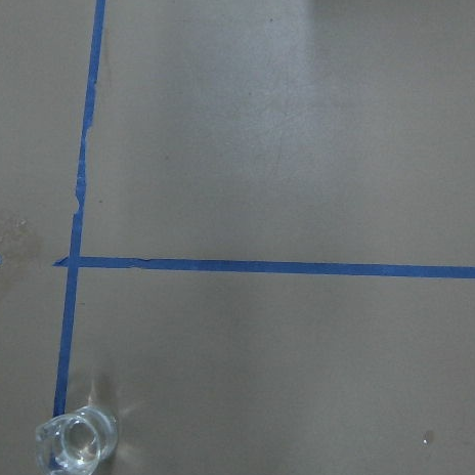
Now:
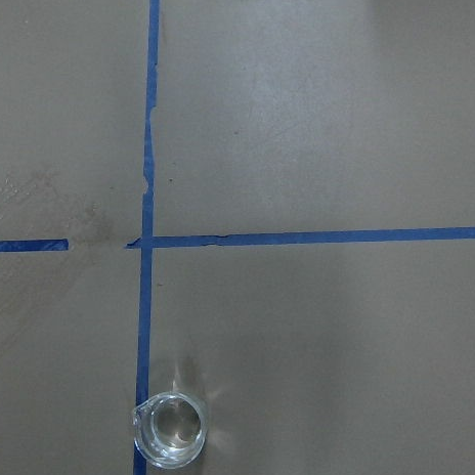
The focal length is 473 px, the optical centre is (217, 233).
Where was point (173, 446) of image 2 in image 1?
[80, 459]
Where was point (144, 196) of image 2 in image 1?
[75, 215]
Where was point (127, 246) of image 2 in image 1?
[55, 264]
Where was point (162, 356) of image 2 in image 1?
[80, 372]
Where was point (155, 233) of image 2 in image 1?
[81, 253]
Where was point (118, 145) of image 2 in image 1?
[53, 164]
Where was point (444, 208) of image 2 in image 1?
[361, 244]
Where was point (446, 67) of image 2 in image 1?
[379, 100]
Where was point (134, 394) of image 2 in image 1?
[52, 407]
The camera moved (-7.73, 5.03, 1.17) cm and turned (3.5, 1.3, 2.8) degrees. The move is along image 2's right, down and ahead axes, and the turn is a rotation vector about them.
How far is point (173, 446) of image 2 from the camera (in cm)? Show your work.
In image 1: (80, 459)
Lens distortion: small
Without the rotation = (80, 459) rotated by (-3.5, -1.3, -2.8) degrees = (76, 504)
Shift in x = 76 - 173 = -97 px
Pixels from centre = 76 - 217 = -141 px
Depth = (focal length * move right - pixels from centre * move ahead) / shift = (473 * (-7.73) - (-141) * 1.17) / (-97) = (-3656.29 - (-164.97)) / (-97) = -3491.32 / (-97) = 36.0 cm
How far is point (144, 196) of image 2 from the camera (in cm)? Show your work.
In image 1: (75, 215)
Lens distortion: small
Without the rotation = (75, 215) rotated by (-3.5, -1.3, -2.8) degrees = (63, 251)
Shift in x = 63 - 144 = -81 px
Pixels from centre = 63 - 217 = -154 px
Depth = (focal length * move right - pixels from centre * move ahead) / shift = (473 * (-7.73) - (-154) * 1.17) / (-81) = (-3656.29 - (-180.18)) / (-81) = -3476.11 / (-81) = 42.9 cm
